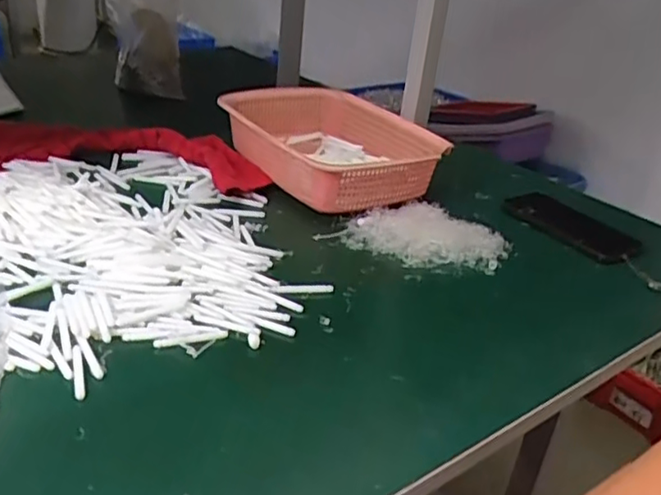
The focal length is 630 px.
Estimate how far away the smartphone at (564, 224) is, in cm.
75.1
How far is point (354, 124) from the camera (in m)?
0.797
